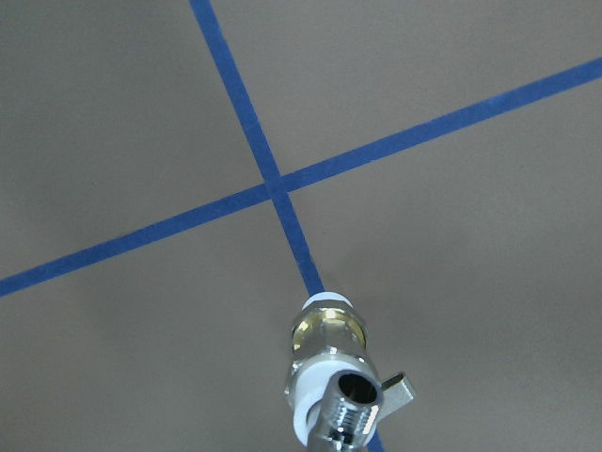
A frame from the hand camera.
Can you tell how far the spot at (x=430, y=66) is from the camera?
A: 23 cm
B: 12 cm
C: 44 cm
A
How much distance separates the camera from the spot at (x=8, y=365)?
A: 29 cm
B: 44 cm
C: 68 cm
A
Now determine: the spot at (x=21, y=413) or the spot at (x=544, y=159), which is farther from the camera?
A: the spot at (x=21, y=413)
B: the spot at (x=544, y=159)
A
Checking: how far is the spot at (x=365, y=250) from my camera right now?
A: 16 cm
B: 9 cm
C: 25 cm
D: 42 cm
C
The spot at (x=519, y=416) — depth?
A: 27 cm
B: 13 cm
A
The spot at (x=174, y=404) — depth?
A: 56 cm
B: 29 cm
B
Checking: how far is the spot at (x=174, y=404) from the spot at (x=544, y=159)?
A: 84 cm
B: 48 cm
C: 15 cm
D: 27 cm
D
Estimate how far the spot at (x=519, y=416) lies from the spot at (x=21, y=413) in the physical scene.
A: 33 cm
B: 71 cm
A
